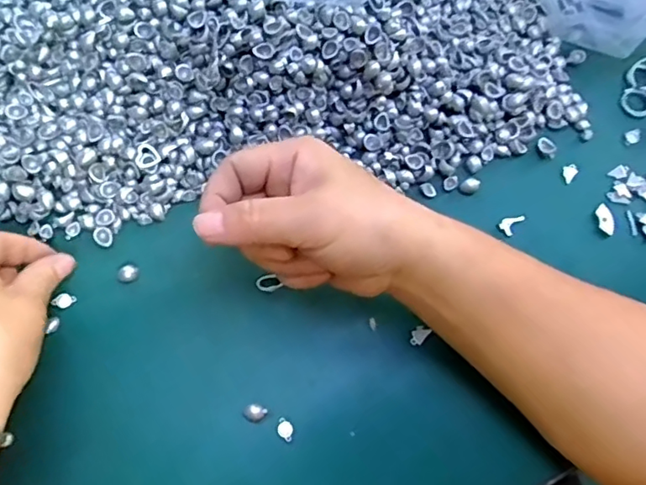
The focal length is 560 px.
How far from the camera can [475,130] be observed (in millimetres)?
367

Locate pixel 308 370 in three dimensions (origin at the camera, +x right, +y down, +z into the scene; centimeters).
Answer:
(-0.8, 7.4, 32.0)

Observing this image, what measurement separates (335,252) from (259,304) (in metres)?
0.093

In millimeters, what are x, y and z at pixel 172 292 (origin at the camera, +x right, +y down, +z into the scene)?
(-90, 30, 327)

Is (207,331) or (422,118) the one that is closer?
(207,331)

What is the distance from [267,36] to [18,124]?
0.526 ft

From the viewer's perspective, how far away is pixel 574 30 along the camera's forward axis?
39.1 centimetres

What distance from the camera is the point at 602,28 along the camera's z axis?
381 mm

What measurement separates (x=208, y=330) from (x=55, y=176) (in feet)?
0.446

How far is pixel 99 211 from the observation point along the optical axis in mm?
337

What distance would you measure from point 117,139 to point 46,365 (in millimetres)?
138

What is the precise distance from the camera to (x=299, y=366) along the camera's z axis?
32.1 cm

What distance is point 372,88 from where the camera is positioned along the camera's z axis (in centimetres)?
35.9

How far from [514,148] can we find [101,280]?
274mm

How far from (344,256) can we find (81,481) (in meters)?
0.182

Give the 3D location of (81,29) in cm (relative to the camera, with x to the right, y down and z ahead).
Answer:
(-14.7, -12.9, 33.2)

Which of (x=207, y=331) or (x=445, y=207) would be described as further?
(x=445, y=207)

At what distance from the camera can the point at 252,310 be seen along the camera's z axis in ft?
1.073

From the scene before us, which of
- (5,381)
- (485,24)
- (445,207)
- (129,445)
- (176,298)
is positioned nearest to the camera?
(5,381)

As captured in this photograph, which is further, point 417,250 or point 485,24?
point 485,24

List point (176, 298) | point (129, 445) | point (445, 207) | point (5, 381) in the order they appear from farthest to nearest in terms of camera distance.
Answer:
1. point (445, 207)
2. point (176, 298)
3. point (129, 445)
4. point (5, 381)

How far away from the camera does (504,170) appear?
14.52 inches

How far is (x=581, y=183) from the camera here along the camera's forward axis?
0.368 meters
